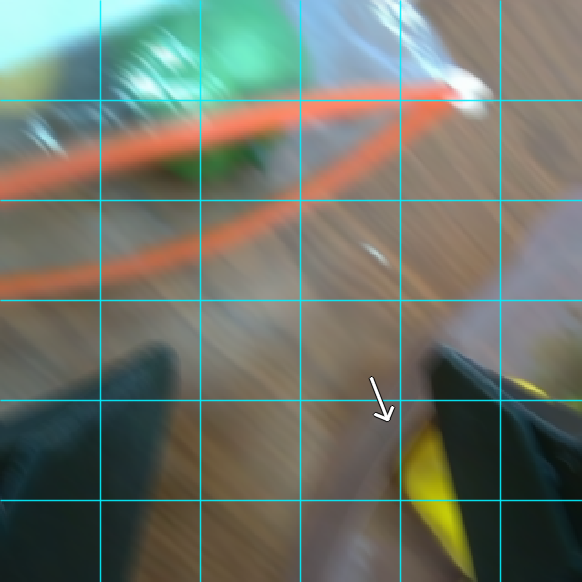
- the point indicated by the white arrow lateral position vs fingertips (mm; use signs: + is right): 44
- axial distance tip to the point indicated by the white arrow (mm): 25
